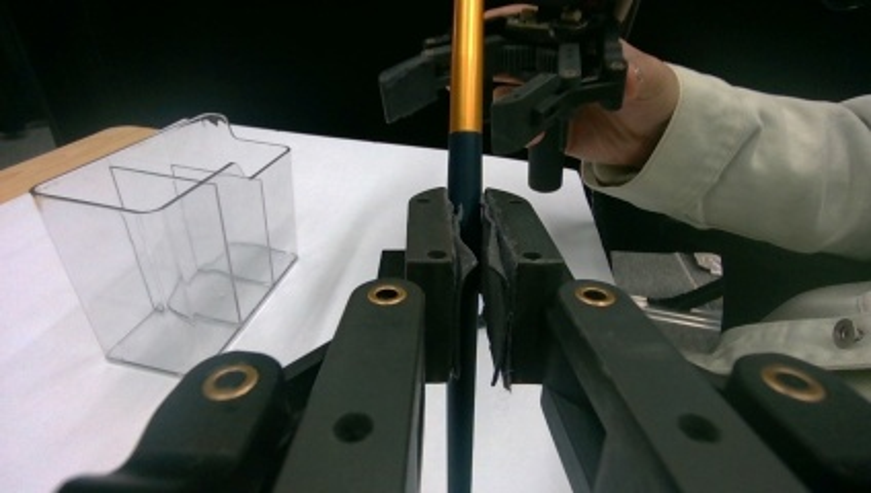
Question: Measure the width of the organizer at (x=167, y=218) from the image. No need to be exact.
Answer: Roughly 0.13 metres.

